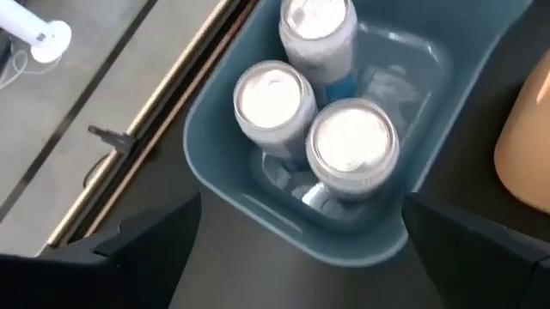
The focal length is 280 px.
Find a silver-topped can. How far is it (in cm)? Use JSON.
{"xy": [352, 145], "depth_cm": 18.6}
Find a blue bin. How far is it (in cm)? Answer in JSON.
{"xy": [428, 39], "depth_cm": 30.9}
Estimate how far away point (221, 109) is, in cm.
24.9
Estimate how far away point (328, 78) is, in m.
0.256
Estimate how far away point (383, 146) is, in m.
0.182
